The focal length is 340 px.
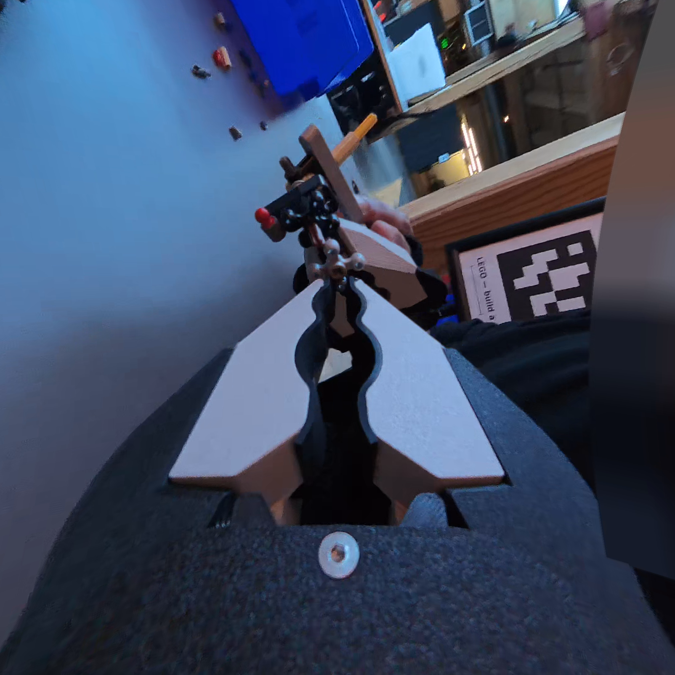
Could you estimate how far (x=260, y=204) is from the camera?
28.0cm

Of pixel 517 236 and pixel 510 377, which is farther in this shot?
pixel 517 236

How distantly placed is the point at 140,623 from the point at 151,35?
11.77 inches

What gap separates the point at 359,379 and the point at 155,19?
31.8cm

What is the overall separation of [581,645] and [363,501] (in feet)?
0.820

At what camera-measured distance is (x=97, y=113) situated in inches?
6.42

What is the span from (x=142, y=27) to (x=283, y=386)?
0.861 feet

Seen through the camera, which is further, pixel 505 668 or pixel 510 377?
pixel 510 377

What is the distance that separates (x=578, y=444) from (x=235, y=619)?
0.276 metres

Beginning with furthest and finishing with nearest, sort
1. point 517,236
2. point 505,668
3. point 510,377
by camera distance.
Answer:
point 517,236 → point 510,377 → point 505,668

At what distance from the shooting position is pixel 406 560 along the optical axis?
5.1 centimetres

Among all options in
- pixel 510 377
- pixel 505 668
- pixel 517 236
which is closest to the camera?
pixel 505 668

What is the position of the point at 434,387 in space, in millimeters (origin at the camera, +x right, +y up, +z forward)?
(24, -12, 84)

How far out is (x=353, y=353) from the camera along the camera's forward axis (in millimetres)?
272

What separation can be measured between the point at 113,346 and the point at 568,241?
0.686 meters

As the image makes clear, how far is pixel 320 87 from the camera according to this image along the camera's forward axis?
355 mm

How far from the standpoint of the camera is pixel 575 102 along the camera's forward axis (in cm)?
456.3

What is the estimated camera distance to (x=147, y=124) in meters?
0.191

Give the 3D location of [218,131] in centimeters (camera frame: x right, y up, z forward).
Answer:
(-9.0, 15.8, 25.1)

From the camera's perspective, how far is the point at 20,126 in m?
0.132

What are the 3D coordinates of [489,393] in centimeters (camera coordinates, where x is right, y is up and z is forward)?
(3.7, -1.3, 8.3)

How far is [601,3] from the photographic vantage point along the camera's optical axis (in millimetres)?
3539
